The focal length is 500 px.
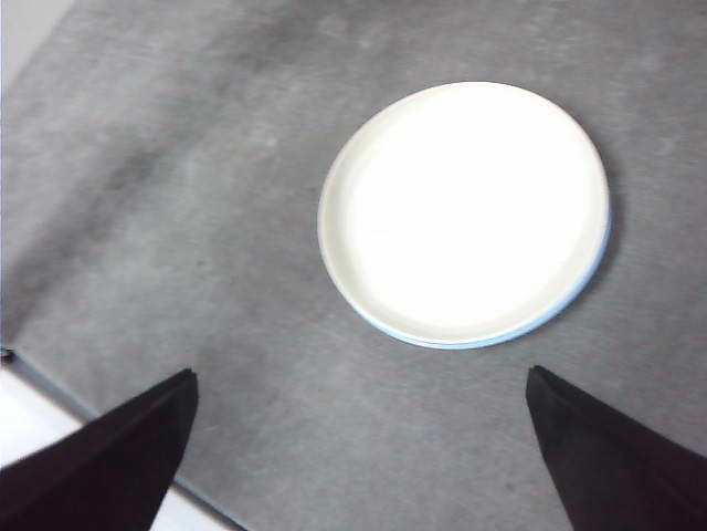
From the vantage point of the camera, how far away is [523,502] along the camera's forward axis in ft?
0.982

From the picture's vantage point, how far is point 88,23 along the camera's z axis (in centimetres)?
69.2

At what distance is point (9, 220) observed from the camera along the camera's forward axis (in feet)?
1.878

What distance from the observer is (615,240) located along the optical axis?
0.343 meters

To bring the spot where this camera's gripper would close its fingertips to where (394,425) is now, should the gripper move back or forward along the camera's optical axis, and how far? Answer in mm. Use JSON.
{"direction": "forward", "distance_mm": 219}

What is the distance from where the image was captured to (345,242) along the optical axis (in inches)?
15.74

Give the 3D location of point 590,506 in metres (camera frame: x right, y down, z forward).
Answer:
(0.043, 0.046, 0.095)

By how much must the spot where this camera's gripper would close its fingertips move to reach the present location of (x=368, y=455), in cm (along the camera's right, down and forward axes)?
(0.3, 10.0, 21.6)

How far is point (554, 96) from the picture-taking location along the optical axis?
405mm

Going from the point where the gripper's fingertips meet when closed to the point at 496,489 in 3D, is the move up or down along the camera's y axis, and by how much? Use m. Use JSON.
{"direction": "down", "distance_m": 0.108}

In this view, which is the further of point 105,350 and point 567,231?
point 105,350

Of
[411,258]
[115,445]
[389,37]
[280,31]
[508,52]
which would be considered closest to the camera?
[115,445]

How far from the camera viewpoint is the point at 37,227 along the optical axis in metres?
0.551

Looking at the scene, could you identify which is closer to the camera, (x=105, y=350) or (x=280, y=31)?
(x=105, y=350)

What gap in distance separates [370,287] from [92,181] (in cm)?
36.5

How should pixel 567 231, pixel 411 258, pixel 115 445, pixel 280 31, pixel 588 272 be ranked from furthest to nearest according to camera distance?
1. pixel 280 31
2. pixel 411 258
3. pixel 567 231
4. pixel 588 272
5. pixel 115 445

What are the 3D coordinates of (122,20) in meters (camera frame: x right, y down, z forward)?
(-0.321, -0.325, 0.667)

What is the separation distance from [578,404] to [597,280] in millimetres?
264

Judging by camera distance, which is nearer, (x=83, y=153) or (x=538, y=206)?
(x=538, y=206)

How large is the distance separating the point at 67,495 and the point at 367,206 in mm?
348

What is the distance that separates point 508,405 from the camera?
12.74 inches

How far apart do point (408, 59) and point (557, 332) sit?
29.0 centimetres

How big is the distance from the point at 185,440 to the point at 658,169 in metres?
0.361

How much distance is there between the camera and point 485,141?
1.314 feet

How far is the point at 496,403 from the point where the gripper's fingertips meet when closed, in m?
0.230

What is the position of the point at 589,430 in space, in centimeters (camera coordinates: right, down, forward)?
(4.2, 3.1, 9.3)

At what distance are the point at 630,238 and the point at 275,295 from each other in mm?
269
